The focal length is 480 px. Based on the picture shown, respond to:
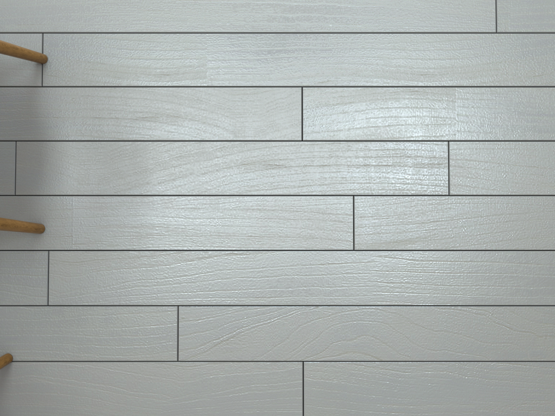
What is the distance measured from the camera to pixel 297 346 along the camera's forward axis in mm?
1136

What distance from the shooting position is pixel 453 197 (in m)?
1.15

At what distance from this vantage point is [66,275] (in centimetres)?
114

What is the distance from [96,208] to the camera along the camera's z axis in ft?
3.76

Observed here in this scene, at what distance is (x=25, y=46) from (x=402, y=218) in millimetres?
997

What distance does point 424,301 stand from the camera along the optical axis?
44.9 inches

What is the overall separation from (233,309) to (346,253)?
0.30m

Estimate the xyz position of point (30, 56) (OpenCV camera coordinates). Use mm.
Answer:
(-564, -313, 1097)

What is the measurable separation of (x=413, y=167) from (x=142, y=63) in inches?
27.4

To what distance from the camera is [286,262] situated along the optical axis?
1142mm

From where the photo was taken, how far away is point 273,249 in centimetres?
114

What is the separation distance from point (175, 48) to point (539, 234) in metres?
0.98

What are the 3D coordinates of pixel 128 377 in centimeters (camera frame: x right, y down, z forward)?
(-35, 43, 113)

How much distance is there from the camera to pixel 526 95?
115 cm

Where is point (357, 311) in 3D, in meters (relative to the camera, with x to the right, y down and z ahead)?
(0.19, 0.28, 1.14)

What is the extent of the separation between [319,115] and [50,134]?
648 mm

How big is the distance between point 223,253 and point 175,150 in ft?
0.89

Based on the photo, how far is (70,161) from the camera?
1150 mm
